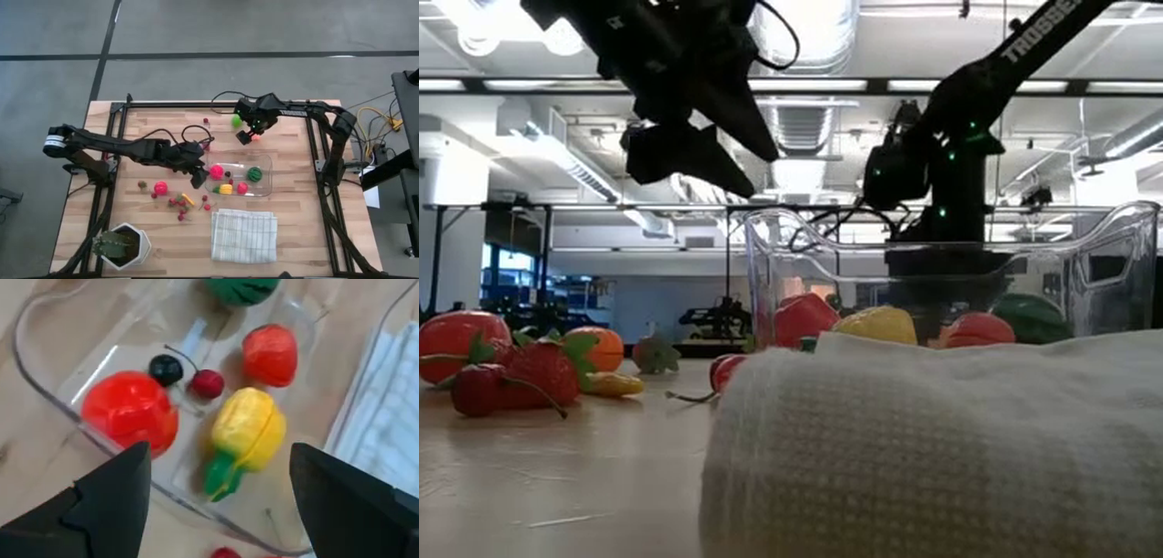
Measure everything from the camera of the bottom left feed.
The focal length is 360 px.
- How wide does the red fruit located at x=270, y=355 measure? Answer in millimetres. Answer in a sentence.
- The real-world width of the red fruit located at x=270, y=355 is close to 42 millimetres.
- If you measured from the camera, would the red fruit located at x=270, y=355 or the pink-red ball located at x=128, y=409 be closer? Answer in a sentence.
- When the red fruit located at x=270, y=355 and the pink-red ball located at x=128, y=409 are compared by distance to the camera, the closer is the pink-red ball.
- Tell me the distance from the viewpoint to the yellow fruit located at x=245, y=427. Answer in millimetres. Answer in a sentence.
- The yellow fruit located at x=245, y=427 appears at a camera distance of 235 millimetres.
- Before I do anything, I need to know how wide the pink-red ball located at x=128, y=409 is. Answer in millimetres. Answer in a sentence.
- Measured across, the pink-red ball located at x=128, y=409 comes to 56 millimetres.
